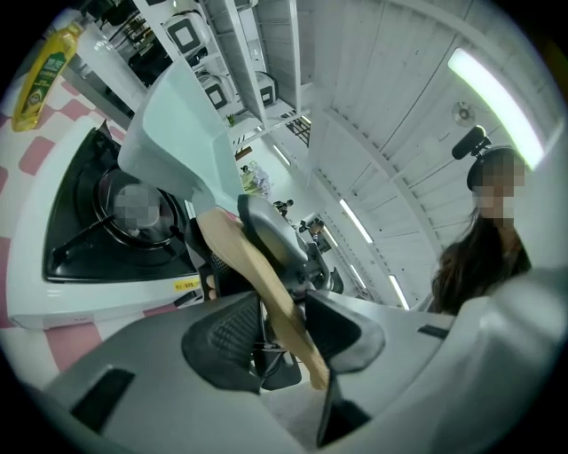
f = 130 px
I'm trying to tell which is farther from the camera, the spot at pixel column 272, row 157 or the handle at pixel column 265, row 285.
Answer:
the spot at pixel column 272, row 157
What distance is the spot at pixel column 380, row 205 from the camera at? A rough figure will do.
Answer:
about 2.3 m
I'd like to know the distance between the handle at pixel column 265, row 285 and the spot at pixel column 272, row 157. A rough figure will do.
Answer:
about 5.1 m
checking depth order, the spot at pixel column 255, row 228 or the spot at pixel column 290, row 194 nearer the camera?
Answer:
the spot at pixel column 255, row 228
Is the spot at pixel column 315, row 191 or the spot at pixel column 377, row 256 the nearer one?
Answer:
the spot at pixel column 377, row 256
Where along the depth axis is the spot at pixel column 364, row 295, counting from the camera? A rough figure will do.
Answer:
about 4.5 m
